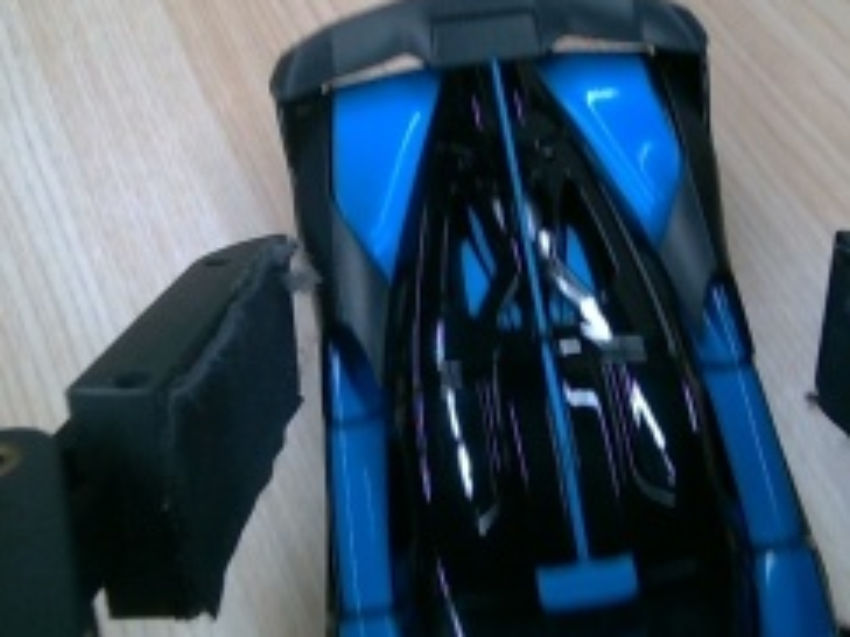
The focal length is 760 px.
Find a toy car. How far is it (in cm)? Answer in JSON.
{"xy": [561, 495], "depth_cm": 9.5}
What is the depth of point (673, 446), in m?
0.100
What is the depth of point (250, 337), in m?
0.079
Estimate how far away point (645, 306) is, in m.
0.107
